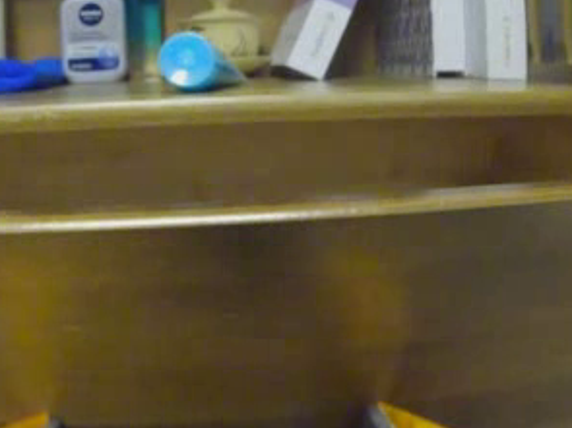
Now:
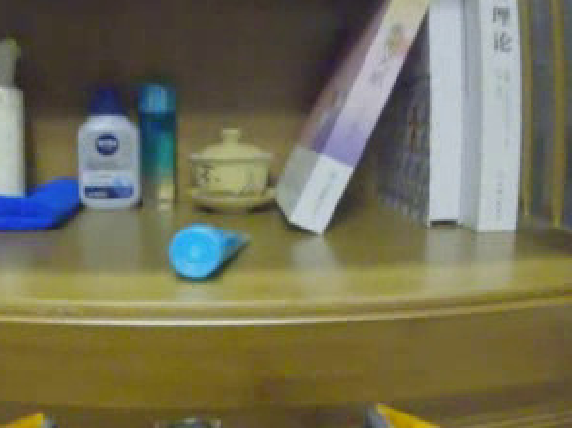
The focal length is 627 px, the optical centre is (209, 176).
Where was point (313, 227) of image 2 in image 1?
[311, 71]
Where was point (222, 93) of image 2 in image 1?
out of view
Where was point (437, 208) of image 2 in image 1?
[441, 59]
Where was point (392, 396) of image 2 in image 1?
[414, 218]
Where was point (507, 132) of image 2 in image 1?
out of view
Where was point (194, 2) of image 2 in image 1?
out of view
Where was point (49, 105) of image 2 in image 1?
out of view
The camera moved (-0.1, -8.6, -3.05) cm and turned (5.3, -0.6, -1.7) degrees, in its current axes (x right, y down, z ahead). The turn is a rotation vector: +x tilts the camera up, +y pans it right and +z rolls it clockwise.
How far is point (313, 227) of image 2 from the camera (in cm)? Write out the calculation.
In image 1: (311, 71)
Lens distortion: too large to triangulate
Estimated depth ≈ 49.2 cm
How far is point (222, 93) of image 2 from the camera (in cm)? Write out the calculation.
In image 1: out of view, so can't triangulate
Estimated depth ≈ 67.9 cm
